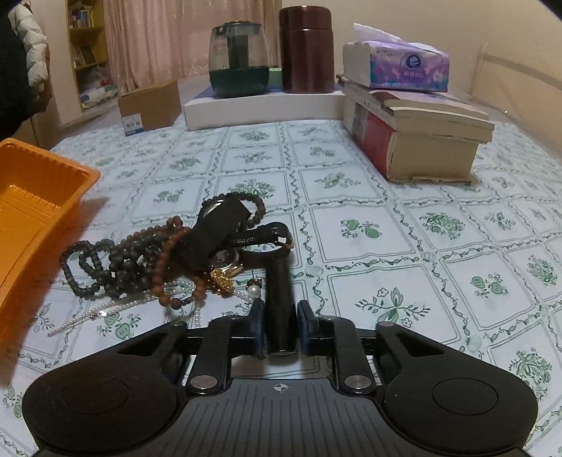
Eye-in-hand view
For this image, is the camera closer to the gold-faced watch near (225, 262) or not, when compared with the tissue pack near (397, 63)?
yes
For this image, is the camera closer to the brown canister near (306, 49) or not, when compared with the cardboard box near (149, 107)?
yes
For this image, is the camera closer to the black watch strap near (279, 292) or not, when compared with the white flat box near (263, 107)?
yes
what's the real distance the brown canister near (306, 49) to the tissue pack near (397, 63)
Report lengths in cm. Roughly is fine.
approximately 24 cm
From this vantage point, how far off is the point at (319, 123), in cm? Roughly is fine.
approximately 47 cm
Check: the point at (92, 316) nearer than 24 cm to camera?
yes
